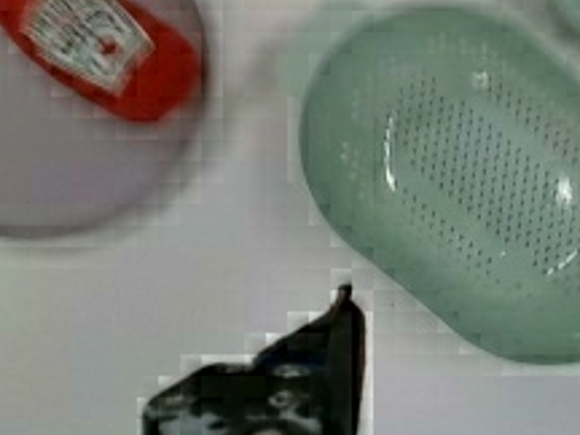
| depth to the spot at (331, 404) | 0.115 m |
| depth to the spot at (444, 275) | 0.523 m |
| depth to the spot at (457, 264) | 0.522 m |
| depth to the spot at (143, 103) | 0.549 m |
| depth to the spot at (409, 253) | 0.525 m |
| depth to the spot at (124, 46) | 0.541 m |
